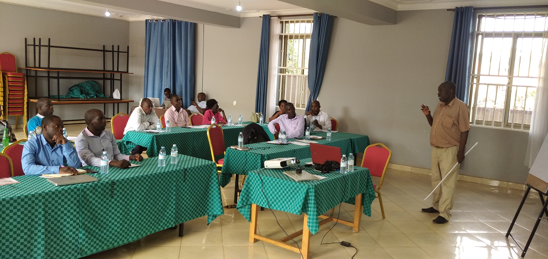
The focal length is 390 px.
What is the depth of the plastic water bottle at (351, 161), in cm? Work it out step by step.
Opposite edges: (350, 153), (350, 171)
Physical span ≈ 18.1 cm
Apparent span = 171 − 153 = 18 px
Distance = focal length × physical span ÷ apparent span = 390 × 18.1 ÷ 18 = 392.2 cm
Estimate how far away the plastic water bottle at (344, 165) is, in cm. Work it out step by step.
Opposite edges: (343, 154), (343, 173)
Physical span ≈ 18.5 cm
Apparent span = 173 − 154 = 19 px
Distance = focal length × physical span ÷ apparent span = 390 × 18.5 ÷ 19 = 379.7 cm
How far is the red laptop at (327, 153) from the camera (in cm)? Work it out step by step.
Opposite edges: (310, 152), (341, 155)
Physical span ≈ 29.6 cm
Apparent span = √((341 − 310)² + (155 − 152)²) = 31 px
Distance = focal length × physical span ÷ apparent span = 390 × 29.6 ÷ 31 = 372.4 cm
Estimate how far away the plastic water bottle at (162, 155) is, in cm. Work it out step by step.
Opposite edges: (162, 146), (161, 166)
Physical span ≈ 18.7 cm
Apparent span = √((162 − 161)² + (166 − 146)²) = 20 px
Distance = focal length × physical span ÷ apparent span = 390 × 18.7 ÷ 20 = 364.6 cm
